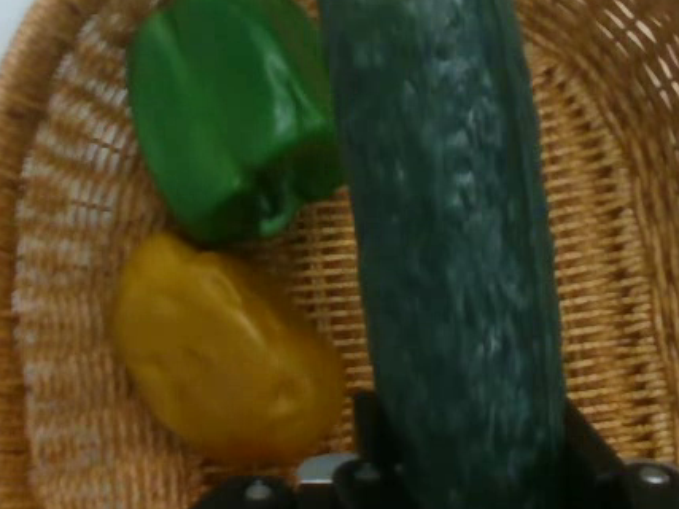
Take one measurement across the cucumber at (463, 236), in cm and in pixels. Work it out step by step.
Actual size ≈ 2.8 cm
Endpoints: (360, 252), (545, 224)
Size in the image = √((545 - 360)² + (252 - 224)²) = 187 px
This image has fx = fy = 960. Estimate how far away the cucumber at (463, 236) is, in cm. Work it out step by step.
Depth = focal length × actual size / size in the image = 960 × 2.8 / 187 = 14.4 cm
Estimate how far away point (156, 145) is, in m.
0.306
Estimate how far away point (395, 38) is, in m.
0.134
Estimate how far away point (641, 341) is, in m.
0.321
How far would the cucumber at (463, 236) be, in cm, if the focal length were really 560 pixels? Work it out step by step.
Depth = focal length × actual size / size in the image = 560 × 2.8 / 187 = 8.4 cm
